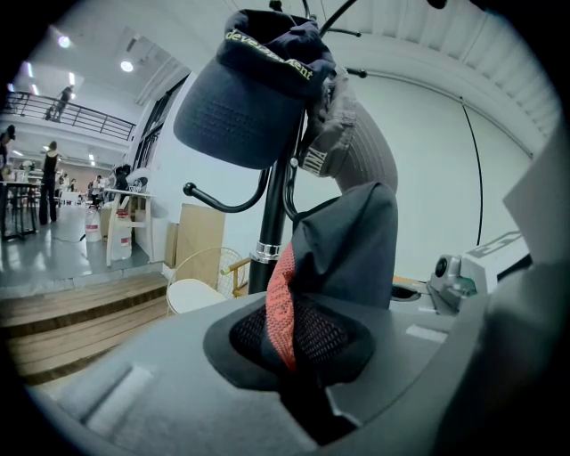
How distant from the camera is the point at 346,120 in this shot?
12.0cm

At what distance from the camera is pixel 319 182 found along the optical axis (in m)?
0.99

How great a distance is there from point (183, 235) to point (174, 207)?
0.40m

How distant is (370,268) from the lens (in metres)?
0.10

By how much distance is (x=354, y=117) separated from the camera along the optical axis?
116 mm

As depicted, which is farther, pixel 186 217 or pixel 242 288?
pixel 186 217

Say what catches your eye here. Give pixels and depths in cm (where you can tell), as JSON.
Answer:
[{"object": "navy cap", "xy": [246, 97]}, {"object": "dark clothing", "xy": [347, 250], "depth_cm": 9.8}]

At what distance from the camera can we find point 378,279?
0.09 m

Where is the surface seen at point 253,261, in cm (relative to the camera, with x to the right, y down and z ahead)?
(-4.3, 4.9, 18.1)

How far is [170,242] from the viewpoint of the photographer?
1231mm

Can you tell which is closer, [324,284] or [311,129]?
[324,284]

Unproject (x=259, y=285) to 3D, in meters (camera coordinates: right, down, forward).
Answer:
(-0.034, 0.083, 0.176)

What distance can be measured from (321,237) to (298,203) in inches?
38.13

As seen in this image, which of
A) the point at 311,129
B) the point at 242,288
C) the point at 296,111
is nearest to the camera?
the point at 296,111

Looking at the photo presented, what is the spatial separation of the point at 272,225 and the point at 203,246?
1.13 meters

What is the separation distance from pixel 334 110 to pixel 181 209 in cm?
156.2

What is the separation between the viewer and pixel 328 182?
964 millimetres

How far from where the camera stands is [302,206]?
103.0 centimetres
